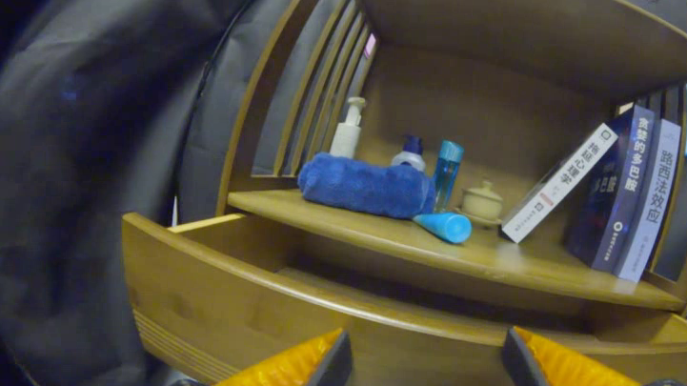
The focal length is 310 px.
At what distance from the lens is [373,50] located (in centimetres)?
59.0

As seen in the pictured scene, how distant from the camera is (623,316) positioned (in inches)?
10.26

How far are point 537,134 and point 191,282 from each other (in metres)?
0.613

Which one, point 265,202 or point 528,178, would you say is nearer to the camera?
point 265,202

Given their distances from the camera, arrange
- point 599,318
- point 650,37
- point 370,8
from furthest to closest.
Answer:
point 370,8 → point 599,318 → point 650,37

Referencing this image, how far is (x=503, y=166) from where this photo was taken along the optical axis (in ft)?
1.763

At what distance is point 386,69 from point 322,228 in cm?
47.0

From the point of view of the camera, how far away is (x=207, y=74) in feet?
2.109

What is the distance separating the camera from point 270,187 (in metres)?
0.388

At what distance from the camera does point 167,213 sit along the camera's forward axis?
64.7 centimetres

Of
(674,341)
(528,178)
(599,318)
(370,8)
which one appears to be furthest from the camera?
(528,178)

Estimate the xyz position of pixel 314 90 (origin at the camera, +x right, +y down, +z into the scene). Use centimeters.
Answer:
(-5.1, -17.4, 44.5)

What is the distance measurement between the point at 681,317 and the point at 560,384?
32.0cm

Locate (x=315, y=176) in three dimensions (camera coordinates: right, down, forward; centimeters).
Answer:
(-3.3, -2.1, 36.0)

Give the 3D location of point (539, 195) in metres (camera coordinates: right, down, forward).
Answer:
(0.271, 0.001, 0.373)

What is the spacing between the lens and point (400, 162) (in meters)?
0.535

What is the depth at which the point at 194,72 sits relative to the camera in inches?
24.12

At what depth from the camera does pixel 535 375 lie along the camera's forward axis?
7.7 cm

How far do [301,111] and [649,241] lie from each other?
509 millimetres

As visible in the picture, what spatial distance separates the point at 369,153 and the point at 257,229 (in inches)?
13.33

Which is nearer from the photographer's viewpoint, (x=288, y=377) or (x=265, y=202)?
(x=288, y=377)

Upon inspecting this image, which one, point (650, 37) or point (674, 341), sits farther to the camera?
point (650, 37)

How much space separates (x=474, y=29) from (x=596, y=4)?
0.731ft
